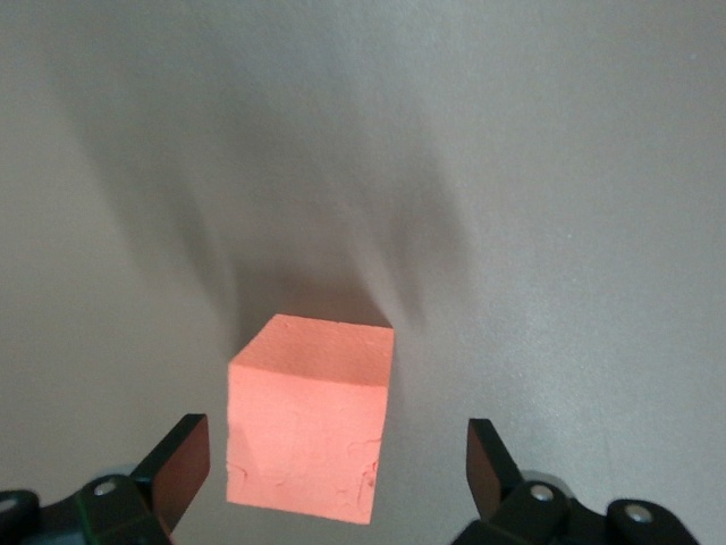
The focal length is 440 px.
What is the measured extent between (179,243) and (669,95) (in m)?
0.23

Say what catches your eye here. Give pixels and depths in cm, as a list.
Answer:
- block (309, 419): 16.0 cm

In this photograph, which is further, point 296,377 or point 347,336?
point 347,336

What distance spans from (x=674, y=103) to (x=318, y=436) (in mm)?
194

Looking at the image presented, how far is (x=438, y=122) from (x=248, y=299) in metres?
0.12

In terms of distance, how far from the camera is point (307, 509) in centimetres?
16.9

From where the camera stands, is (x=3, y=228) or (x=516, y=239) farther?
(x=3, y=228)

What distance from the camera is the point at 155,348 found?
0.23 meters

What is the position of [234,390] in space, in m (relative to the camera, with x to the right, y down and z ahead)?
(-0.048, 0.041, 0.160)

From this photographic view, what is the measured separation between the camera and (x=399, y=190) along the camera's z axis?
0.646ft

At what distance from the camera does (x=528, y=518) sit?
0.10 metres

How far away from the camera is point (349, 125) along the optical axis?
19.3 centimetres

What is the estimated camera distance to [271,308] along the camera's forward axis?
8.51 inches

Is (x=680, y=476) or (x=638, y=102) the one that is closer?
(x=638, y=102)

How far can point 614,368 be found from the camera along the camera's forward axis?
0.675 ft

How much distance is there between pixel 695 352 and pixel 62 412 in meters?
0.33

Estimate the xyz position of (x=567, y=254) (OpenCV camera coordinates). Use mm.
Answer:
(90, -10, 196)

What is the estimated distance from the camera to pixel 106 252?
8.60 inches
